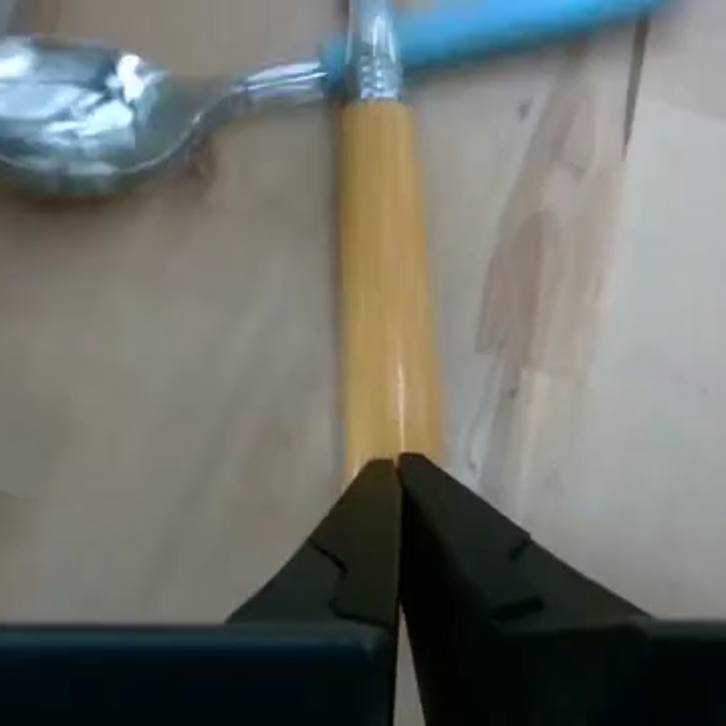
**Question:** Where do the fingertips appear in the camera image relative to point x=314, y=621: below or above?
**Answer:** above

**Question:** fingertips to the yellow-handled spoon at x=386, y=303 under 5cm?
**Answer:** yes

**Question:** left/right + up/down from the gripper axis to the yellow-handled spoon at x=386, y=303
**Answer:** left 0.1cm / up 2.8cm

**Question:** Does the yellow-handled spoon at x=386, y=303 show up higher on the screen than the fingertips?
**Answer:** yes

